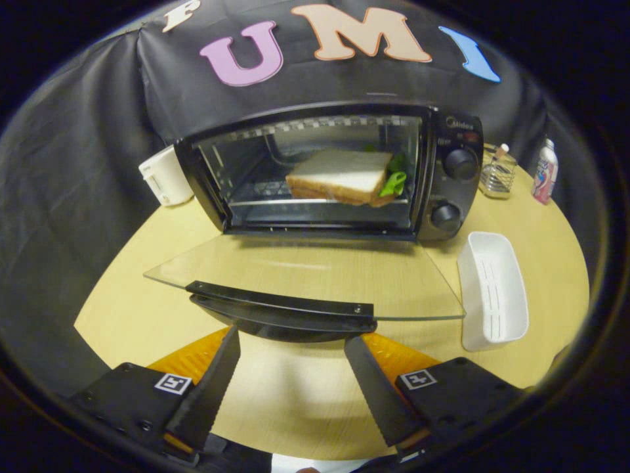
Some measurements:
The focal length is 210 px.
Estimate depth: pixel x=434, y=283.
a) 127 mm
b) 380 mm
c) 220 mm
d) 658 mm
c)
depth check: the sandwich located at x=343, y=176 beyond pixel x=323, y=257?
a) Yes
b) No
b)
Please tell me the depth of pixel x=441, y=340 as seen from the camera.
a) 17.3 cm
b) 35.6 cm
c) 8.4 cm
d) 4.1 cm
a)
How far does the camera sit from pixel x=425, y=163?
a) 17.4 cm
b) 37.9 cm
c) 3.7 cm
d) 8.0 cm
a)
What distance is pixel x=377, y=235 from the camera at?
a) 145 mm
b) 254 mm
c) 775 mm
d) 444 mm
b)
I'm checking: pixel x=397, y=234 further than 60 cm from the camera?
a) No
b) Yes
a)
